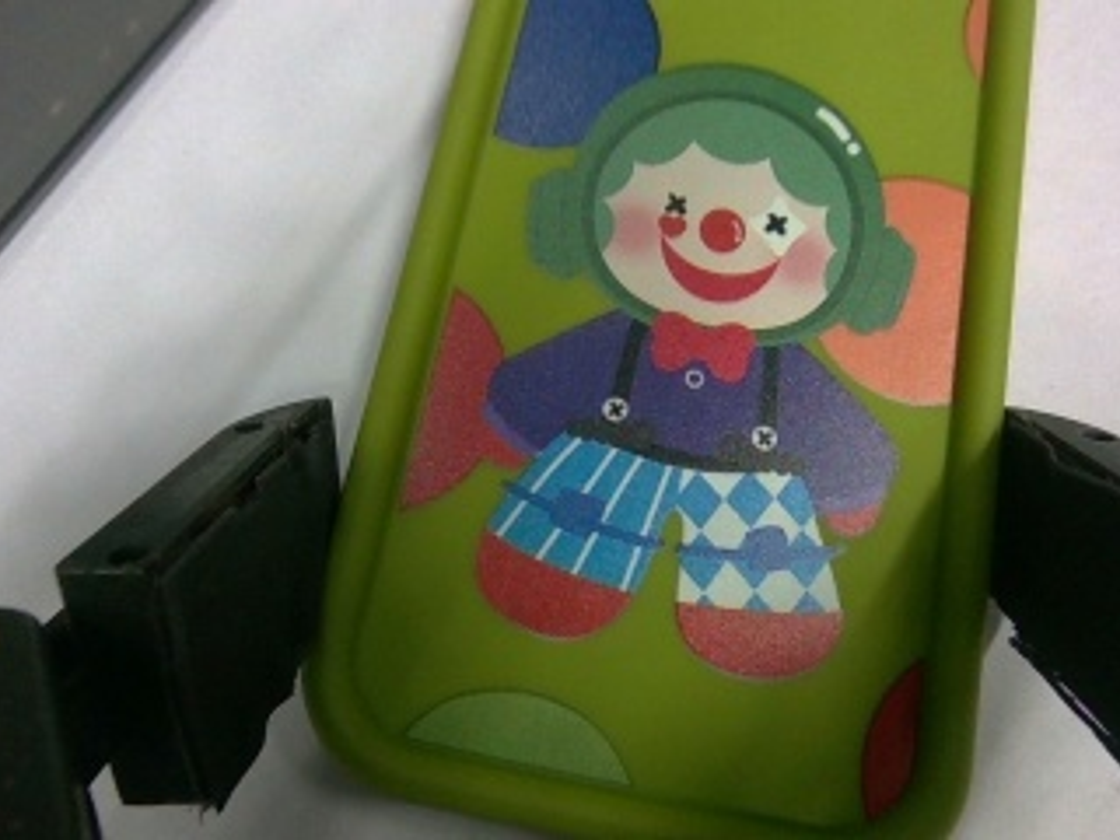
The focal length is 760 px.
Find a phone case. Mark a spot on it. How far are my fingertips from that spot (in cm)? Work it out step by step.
Where the fingertips would meet: pixel (652, 471), depth ≈ 11.4 cm
Phone case: pixel (652, 631), depth ≈ 8.0 cm
Ahead = object depth - fingertip depth = 8.0 - 11.4 = -3.4 cm
Right of the fingertips ≈ -0.3 cm
Down from the fingertips ≈ 1.5 cm
Distance = √(ahead² + right² + down²) = √((-3.4)² + (-0.3)² + 1.5²) = 3.7 cm
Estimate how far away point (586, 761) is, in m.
0.08
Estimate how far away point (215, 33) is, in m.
0.11
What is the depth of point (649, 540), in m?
0.08
